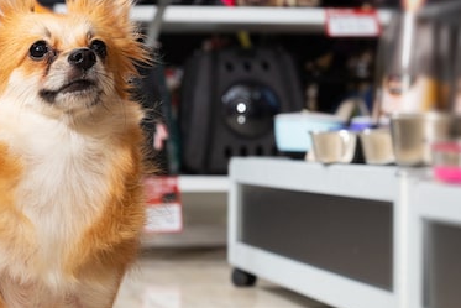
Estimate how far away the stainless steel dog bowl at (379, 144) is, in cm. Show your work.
Edge pixels: (377, 128), (377, 165)
Actual span ≈ 9.0 cm
Span in pixels = 165 − 128 = 37 px
Focal length ≈ 1110 px
Distance from the camera = focal length × actual span ÷ span in pixels = 1110 × 9.0 ÷ 37 = 270.0 cm
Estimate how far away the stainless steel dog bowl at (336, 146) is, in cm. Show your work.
Edge pixels: (311, 146), (357, 146)
Actual span ≈ 12.1 cm
Span in pixels = 357 − 311 = 46 px
Distance from the camera = focal length × actual span ÷ span in pixels = 1110 × 12.1 ÷ 46 = 292.0 cm
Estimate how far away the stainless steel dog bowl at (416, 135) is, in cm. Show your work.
Edge pixels: (389, 127), (451, 127)
Actual span ≈ 9.7 cm
Span in pixels = 451 − 389 = 62 px
Distance from the camera = focal length × actual span ÷ span in pixels = 1110 × 9.7 ÷ 62 = 173.7 cm
